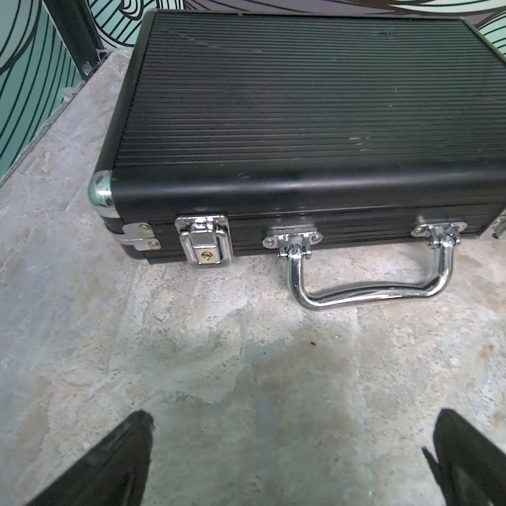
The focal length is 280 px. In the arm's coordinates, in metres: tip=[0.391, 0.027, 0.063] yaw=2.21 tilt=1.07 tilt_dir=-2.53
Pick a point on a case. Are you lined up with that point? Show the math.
Case: pixel (330, 110)
Spot straight below the gripper: (287, 435)
Offset right in the picture ≈ 0.024 m
Offset up in the picture ≈ 0.160 m
Picture right, in the arm's axes = (cos(yaw), sin(yaw)) = (cos(2.21), sin(2.21)) = (-0.597, 0.803)
Picture up, in the arm's axes = (-sin(yaw), cos(yaw)) = (-0.803, -0.597)
Move = offset right × picture right + offset up × picture up = 0.024 × (-0.597, 0.803) + 0.160 × (-0.803, -0.597) = (-0.143, -0.076) m
New position = tip + move = (0.391, 0.027) + (-0.143, -0.076) = (0.248, -0.049) m
Distance to move = √((-0.143)² + (-0.076)²) = 0.162 m
Lined up (within 0.02 m)? 0.162 ≥ 0.02, so no
